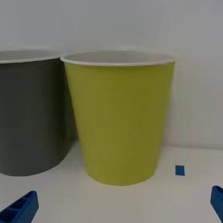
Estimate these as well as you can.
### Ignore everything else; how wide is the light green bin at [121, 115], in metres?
about 0.162 metres

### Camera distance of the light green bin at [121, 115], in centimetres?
about 37.1 centimetres

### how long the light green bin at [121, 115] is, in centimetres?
about 28.4 centimetres

